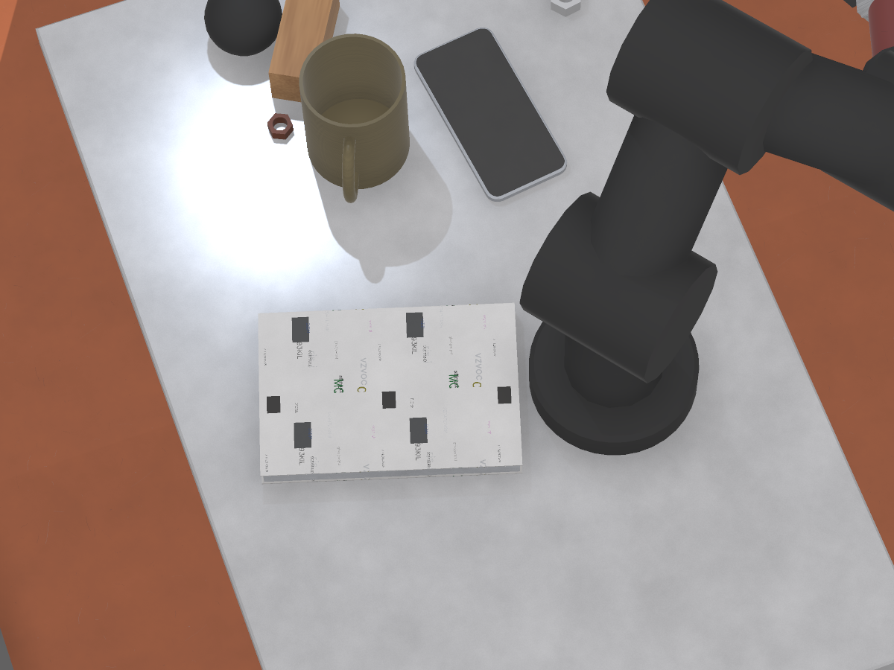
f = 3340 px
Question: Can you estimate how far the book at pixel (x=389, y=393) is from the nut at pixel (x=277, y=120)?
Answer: Roughly 0.28 m.

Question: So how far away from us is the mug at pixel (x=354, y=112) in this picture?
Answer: Roughly 2.85 m.

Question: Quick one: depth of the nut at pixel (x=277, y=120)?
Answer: Roughly 2.84 m.

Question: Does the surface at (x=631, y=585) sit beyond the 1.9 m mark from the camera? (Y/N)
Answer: Y.

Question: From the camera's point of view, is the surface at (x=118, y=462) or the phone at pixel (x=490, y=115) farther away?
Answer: The surface at (x=118, y=462).

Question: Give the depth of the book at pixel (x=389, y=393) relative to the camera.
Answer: Roughly 2.72 m.

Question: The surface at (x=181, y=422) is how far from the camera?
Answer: Roughly 2.74 m.

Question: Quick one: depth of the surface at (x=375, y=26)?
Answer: Roughly 2.88 m.

